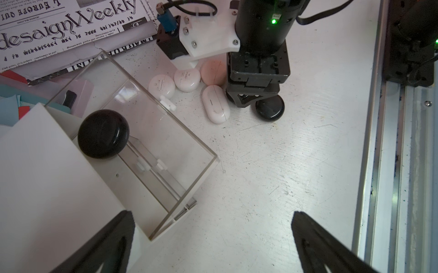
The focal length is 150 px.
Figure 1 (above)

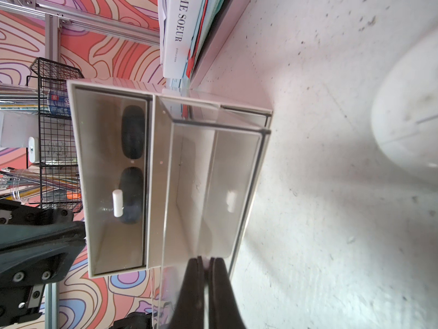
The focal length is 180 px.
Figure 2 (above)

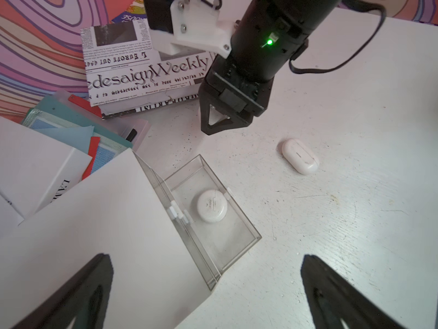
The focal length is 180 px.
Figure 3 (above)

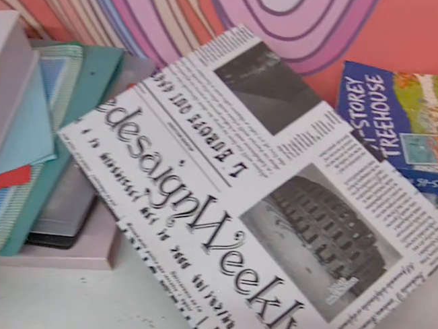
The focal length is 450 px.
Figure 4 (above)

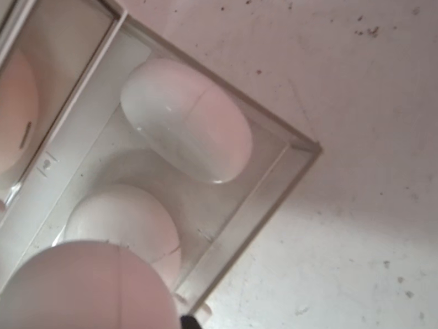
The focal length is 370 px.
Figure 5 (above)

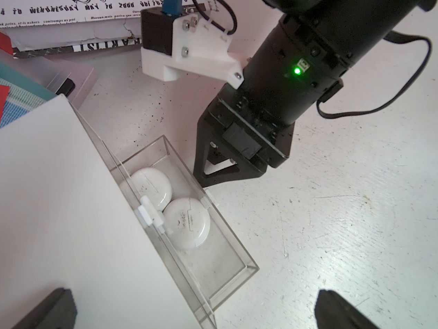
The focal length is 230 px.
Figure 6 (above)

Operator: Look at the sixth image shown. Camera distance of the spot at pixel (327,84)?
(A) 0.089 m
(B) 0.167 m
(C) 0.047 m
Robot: B
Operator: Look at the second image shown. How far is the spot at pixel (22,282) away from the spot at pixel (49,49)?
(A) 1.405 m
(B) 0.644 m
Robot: B
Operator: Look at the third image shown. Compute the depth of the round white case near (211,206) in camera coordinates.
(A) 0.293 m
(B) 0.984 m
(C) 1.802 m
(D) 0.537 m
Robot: A
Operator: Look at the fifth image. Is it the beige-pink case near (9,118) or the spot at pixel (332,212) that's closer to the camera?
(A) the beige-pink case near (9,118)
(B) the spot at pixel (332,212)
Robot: A
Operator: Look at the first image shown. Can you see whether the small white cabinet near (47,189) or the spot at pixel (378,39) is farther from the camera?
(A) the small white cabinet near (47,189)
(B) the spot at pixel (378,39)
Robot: B
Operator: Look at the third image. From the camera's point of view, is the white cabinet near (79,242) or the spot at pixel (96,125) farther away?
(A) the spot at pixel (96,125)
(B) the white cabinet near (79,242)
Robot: A
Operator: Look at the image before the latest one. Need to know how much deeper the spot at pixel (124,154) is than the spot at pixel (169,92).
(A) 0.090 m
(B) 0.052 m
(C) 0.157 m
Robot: B
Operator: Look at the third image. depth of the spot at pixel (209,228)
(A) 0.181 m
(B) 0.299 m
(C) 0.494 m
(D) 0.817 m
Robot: B
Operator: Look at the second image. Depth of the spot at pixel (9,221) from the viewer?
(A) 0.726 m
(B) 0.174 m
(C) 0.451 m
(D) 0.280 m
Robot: B
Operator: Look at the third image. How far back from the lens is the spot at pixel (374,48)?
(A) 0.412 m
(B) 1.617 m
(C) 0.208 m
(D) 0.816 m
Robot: A
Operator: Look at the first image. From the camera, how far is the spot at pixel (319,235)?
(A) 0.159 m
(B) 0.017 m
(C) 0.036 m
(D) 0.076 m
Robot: D
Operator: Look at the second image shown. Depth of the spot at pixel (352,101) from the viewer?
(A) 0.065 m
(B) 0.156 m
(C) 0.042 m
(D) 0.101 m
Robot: D
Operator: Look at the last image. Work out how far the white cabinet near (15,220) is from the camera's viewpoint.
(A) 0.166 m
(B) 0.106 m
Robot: B
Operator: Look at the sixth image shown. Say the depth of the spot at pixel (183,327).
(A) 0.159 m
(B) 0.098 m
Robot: B
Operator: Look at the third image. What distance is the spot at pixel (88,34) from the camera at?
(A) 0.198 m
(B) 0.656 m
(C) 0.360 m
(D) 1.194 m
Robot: C
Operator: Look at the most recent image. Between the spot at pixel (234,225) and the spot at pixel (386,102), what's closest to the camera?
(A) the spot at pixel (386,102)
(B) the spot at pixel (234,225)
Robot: B
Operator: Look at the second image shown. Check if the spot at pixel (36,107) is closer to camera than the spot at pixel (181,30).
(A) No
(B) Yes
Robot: A
